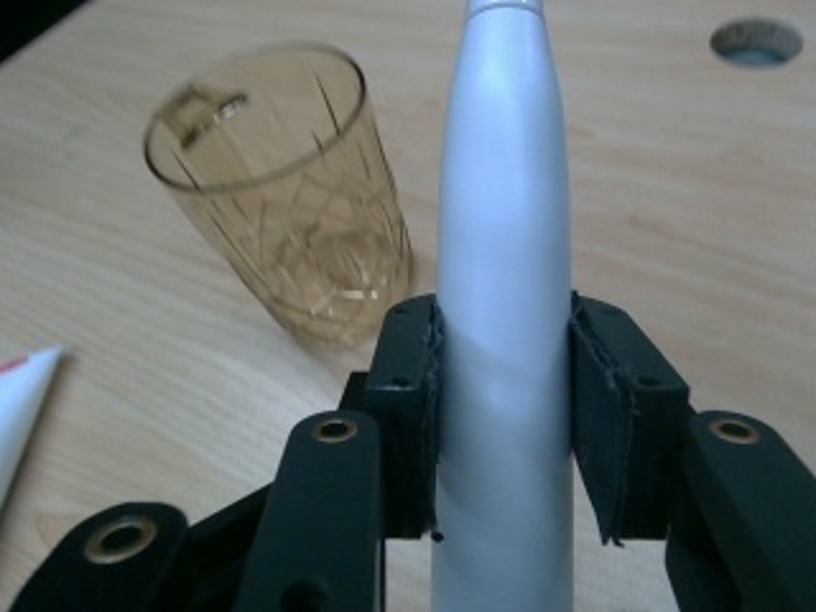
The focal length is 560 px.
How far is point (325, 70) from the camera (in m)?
0.210
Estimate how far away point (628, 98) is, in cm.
31.1
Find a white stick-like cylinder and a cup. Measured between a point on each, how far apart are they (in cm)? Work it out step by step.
White stick-like cylinder: pixel (503, 554), depth ~ 8.9 cm
Cup: pixel (263, 144), depth ~ 23.0 cm
Offset in the image plane ~ 13.8 cm
Depth offset = 23.0 - 8.9 = 14.1 cm
Total distance = sqrt(offset in the image plane**2 + depth offset**2) = sqrt(13.8**2 + 14.1**2) = 19.7 cm
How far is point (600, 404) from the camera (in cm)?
8.2
